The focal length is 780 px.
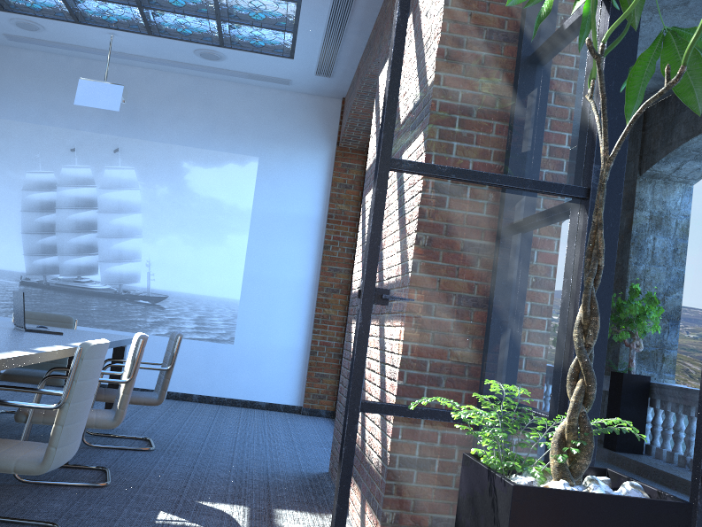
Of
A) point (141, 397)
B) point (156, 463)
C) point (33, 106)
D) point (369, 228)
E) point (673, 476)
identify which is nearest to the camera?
point (369, 228)

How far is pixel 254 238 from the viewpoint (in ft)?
32.1

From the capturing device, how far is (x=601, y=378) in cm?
280

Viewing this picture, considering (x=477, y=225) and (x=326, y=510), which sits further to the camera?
(x=326, y=510)

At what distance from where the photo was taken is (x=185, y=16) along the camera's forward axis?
26.0ft

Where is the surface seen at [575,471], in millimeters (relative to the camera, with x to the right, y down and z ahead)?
(427, 395, 1479)

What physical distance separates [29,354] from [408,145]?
2108mm

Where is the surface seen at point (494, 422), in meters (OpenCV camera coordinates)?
(0.27, 0.30, 1.49)

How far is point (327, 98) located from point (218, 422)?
14.3 ft

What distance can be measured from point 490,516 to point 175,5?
7.21 m

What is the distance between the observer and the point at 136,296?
956cm

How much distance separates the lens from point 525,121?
278cm

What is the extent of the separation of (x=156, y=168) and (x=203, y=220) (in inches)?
33.5

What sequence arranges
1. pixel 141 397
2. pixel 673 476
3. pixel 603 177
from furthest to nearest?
pixel 673 476
pixel 141 397
pixel 603 177

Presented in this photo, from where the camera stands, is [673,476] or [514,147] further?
[673,476]

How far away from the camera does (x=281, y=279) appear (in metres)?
9.79

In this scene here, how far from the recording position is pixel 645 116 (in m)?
9.48

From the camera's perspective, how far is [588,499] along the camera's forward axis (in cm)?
132

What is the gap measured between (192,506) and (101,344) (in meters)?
1.44

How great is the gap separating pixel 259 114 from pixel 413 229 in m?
7.53

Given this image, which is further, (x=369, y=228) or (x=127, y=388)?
(x=127, y=388)

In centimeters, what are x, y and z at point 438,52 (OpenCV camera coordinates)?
(31, -74, 276)

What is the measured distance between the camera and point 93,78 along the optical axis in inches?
381
